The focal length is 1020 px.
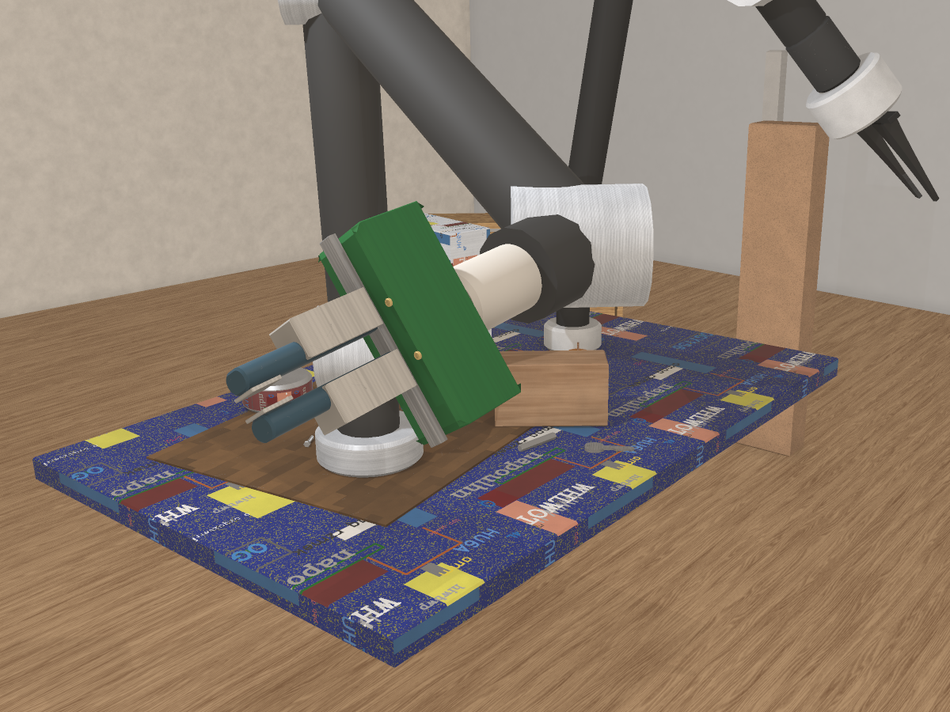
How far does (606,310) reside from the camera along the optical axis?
119.16 inches

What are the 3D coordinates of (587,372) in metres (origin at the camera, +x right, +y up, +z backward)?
(0.124, -0.018, -1.126)

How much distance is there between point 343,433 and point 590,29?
0.602m

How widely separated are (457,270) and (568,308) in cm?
79.4

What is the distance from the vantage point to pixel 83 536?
7.766 ft

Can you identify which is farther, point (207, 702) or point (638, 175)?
point (638, 175)

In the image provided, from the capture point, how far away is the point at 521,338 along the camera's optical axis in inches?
58.26

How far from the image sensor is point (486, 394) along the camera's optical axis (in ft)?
1.928

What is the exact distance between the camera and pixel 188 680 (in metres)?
1.832

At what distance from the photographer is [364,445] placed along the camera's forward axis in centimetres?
101.9

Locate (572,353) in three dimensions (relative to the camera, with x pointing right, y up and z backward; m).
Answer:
(0.111, 0.003, -1.162)

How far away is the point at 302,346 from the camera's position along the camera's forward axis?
537 millimetres

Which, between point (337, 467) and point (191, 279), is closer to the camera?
point (337, 467)

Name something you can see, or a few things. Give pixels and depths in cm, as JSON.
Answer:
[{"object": "block", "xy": [556, 389], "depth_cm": 113.3}, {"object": "key", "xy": [601, 448], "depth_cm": 108.3}]

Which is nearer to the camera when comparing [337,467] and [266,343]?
[337,467]

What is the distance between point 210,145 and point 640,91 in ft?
6.637

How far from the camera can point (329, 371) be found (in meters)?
1.007

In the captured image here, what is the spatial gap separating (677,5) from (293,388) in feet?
12.758
